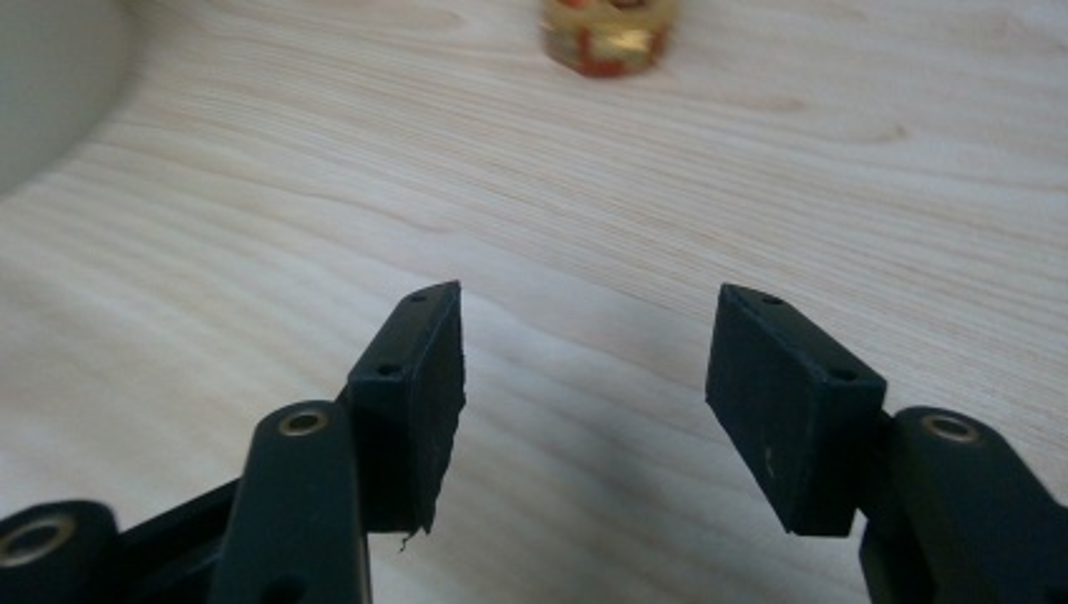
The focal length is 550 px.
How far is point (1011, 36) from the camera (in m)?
0.199
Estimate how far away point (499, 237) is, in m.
0.166
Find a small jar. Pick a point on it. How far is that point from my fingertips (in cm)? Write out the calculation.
Where the fingertips would meet: pixel (576, 333), depth ≈ 11.2 cm
Small jar: pixel (608, 36), depth ≈ 18.5 cm
Forward = object depth − fingertip depth = 18.5 − 11.2 = 7.3 cm
Right of the fingertips ≈ 1.7 cm
Down from the fingertips ≈ -9.7 cm
Total distance = √(forward² + right² + down²) = √(7.3² + 1.7² + (-9.7)²) = 12.3 cm
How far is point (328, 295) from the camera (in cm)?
15.8
